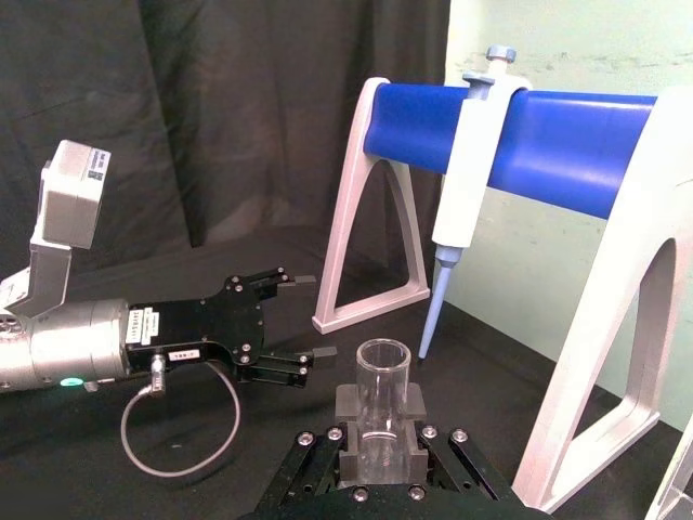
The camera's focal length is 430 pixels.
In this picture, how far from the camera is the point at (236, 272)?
About 0.652 m
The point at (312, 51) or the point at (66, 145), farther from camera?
The point at (312, 51)
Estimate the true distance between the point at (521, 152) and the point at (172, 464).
About 0.355 m
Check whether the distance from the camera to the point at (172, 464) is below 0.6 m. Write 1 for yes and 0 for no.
1
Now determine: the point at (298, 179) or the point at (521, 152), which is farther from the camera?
The point at (298, 179)
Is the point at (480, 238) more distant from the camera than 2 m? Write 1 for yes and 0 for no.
0
